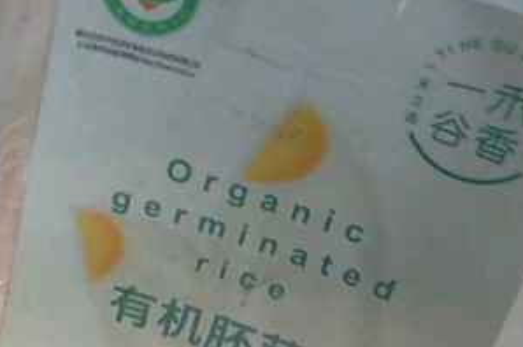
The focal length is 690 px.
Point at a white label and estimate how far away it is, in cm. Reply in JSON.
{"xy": [300, 174], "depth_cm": 8.1}
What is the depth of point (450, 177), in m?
0.078
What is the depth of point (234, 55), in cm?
7.8
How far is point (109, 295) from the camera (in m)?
0.091
